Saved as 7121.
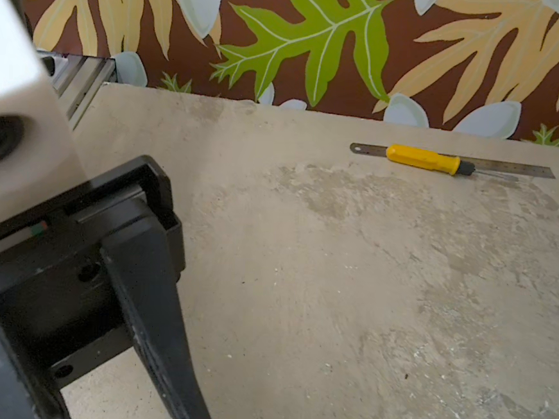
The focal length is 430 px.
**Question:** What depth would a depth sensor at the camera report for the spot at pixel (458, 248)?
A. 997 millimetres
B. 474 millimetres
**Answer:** B

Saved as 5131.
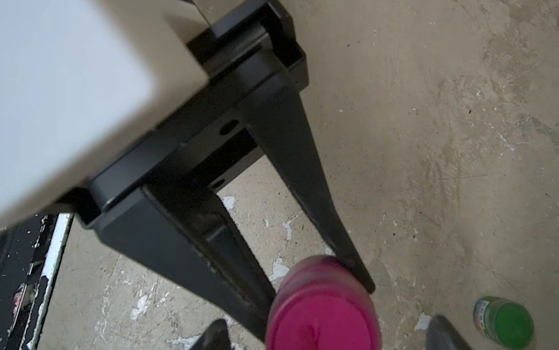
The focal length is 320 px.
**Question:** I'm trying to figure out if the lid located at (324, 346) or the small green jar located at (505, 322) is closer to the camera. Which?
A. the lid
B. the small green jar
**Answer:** A

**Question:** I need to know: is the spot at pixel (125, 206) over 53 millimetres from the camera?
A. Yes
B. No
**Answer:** A

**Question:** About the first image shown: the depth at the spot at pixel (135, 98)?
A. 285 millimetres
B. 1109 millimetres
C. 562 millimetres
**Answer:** C

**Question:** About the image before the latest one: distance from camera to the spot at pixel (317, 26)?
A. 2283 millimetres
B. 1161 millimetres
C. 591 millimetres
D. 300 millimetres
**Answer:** C

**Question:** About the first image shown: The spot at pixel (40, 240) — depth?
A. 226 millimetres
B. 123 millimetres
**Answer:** B

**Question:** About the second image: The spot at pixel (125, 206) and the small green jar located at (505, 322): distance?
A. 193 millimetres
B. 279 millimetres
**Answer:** B

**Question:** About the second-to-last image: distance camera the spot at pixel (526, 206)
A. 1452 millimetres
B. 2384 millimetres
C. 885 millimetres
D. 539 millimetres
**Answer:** D

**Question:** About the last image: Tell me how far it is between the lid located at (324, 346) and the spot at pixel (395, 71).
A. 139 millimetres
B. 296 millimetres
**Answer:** B

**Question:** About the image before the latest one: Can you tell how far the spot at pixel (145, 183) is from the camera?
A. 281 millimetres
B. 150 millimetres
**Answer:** B

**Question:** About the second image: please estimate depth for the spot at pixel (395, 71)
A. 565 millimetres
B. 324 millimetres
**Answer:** B

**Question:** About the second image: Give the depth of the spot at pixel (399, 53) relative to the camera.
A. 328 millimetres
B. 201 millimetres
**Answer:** A

